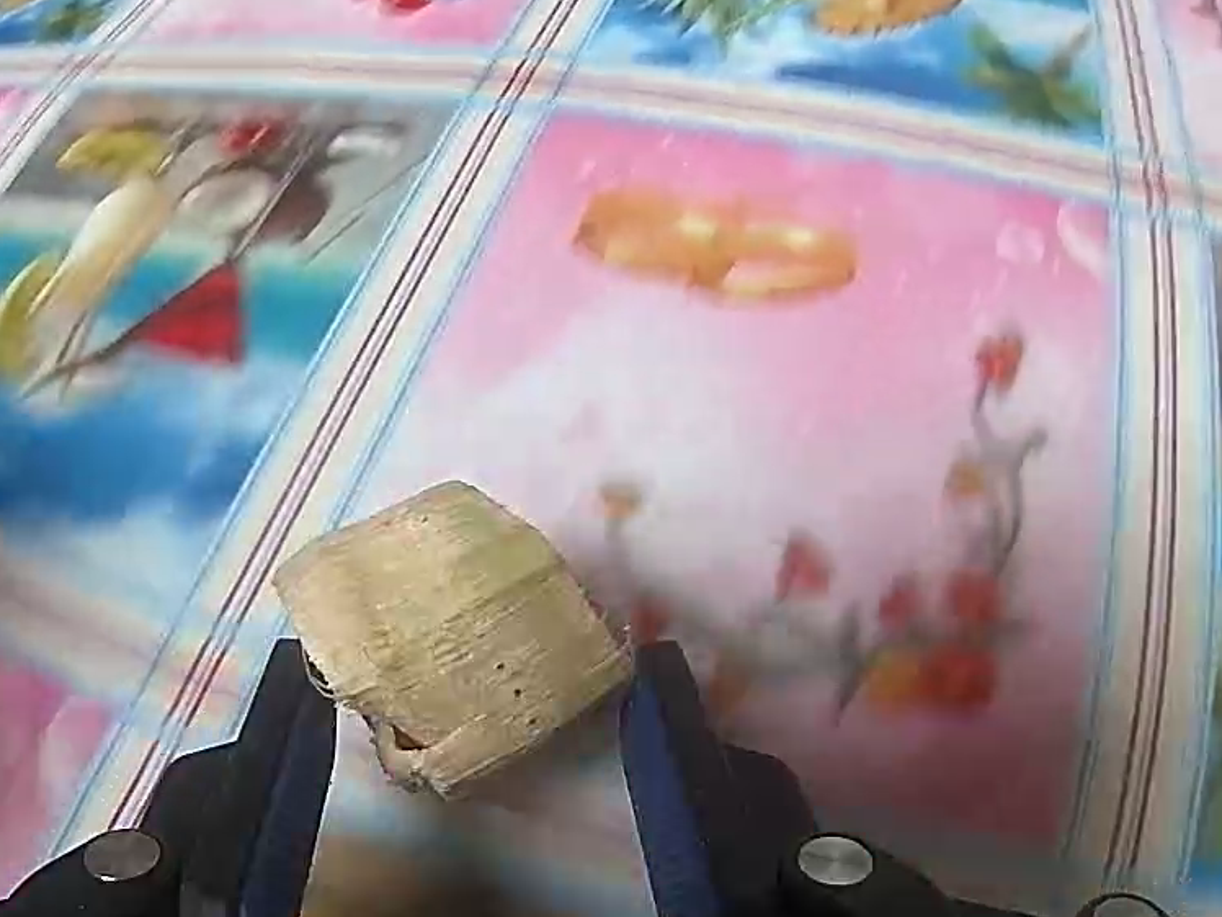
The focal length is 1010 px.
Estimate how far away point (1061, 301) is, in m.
0.159
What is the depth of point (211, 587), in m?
0.163
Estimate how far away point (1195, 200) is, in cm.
16.4
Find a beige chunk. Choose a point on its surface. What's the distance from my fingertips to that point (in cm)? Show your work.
Where the fingertips would meet: pixel (473, 683), depth: about 12.9 cm
Beige chunk: pixel (441, 617), depth: about 10.8 cm
Forward = object depth - fingertip depth = 10.8 - 12.9 = -2.1 cm
Right of the fingertips: about -0.4 cm
Down from the fingertips: about -1.4 cm
Distance = sqrt(forward^2 + right^2 + down^2) = sqrt((-2.1)^2 + (-0.4)^2 + (-1.4)^2) = 2.6 cm
